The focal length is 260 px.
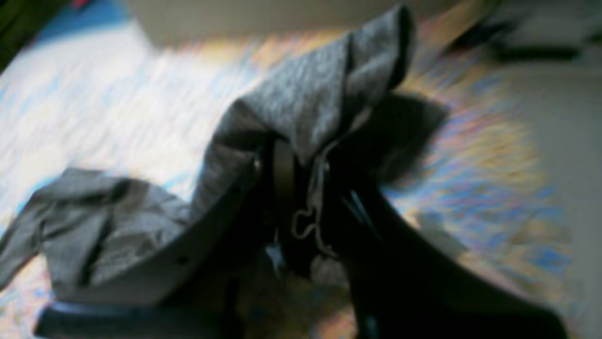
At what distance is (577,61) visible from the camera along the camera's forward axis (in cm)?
37.8

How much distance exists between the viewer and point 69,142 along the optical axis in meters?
0.437

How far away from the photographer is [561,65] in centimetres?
37.8

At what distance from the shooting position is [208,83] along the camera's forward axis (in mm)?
473

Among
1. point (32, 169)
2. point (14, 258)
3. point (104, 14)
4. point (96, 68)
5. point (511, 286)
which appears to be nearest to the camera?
point (511, 286)

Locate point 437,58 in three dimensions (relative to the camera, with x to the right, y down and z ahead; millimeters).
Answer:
(224, -182, 419)

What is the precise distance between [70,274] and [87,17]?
79.3 centimetres

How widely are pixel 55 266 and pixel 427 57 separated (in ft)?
1.977

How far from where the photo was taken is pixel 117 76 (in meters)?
0.533

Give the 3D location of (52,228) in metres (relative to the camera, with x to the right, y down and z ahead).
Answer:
(-0.331, 0.078, 0.340)

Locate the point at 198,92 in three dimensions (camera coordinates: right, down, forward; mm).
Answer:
(-185, -138, 464)

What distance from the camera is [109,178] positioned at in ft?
1.216

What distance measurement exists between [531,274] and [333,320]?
19.4 centimetres

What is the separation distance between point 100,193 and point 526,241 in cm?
51.9

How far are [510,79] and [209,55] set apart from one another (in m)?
0.527

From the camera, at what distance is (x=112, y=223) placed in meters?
0.339

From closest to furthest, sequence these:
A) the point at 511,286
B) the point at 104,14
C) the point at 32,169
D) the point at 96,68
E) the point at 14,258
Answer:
the point at 511,286 → the point at 14,258 → the point at 32,169 → the point at 96,68 → the point at 104,14

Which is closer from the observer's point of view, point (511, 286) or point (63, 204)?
point (511, 286)

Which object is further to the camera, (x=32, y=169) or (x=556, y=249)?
(x=32, y=169)

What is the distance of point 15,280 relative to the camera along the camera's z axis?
1.001 ft

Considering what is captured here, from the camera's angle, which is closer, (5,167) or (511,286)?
(511,286)

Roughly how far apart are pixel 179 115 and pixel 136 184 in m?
0.138

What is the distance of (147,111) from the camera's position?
458mm
